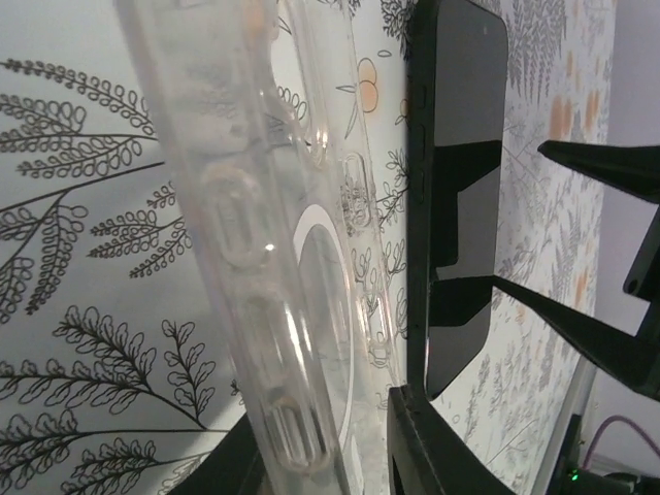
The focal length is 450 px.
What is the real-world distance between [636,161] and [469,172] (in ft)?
0.278

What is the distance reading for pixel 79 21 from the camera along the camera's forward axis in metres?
0.067

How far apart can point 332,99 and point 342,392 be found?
8.2cm

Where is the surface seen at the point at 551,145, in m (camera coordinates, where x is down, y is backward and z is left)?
(-0.049, -0.213, -0.107)

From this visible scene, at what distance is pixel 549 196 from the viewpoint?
1.084ft

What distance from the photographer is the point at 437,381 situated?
17.5 centimetres

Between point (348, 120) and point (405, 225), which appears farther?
point (405, 225)

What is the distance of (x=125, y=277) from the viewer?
77mm

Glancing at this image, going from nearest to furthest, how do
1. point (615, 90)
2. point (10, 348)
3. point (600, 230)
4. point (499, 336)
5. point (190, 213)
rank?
point (10, 348) < point (190, 213) < point (499, 336) < point (615, 90) < point (600, 230)

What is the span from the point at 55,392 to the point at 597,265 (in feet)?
2.251

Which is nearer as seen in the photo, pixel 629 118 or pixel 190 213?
pixel 190 213

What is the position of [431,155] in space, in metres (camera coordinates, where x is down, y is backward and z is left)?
(-0.030, -0.146, -0.033)

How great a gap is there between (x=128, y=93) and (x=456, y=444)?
7.5 cm

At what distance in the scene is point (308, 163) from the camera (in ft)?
0.359

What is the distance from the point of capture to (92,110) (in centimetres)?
7.0

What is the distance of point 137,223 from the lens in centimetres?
7.8

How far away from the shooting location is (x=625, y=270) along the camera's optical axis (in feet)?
2.111

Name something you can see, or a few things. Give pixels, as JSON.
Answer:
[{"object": "clear phone case", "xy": [279, 258]}]
